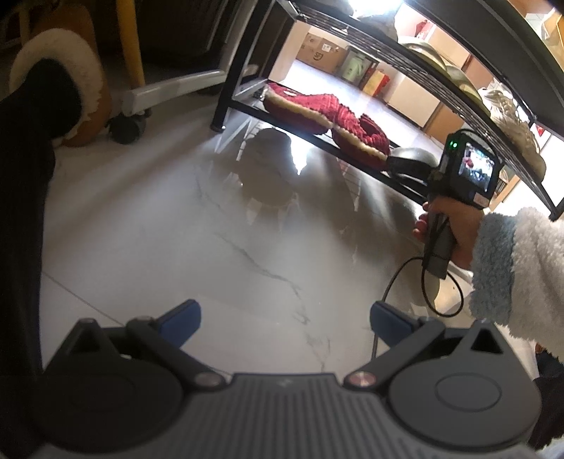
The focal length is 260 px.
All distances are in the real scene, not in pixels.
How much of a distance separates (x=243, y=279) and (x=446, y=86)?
0.40 meters

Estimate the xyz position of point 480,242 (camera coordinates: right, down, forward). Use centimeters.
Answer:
(22.4, 0.2, 23.6)

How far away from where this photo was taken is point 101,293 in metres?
0.16

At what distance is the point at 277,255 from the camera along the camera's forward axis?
0.27m

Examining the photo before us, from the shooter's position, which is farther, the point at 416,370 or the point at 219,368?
the point at 219,368

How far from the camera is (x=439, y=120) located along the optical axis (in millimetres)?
2122

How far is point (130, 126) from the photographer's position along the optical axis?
27.3cm

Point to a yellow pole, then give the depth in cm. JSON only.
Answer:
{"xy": [129, 44], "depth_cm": 24.9}

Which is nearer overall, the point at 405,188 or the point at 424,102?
the point at 405,188

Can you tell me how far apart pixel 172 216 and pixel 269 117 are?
234 millimetres

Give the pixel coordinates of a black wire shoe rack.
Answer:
(225, 95)

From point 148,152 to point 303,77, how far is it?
136.5cm

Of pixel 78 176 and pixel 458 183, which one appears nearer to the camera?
pixel 78 176

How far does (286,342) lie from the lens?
20.4 centimetres

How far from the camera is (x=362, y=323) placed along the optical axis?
0.25 meters

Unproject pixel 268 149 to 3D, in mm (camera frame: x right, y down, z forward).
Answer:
(-25, -152, 422)

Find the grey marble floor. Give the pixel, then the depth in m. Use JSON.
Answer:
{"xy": [211, 247], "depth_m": 0.239}

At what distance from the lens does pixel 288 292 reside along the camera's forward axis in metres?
0.24

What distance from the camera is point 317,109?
370mm

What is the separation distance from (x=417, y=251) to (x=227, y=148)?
1.152 feet
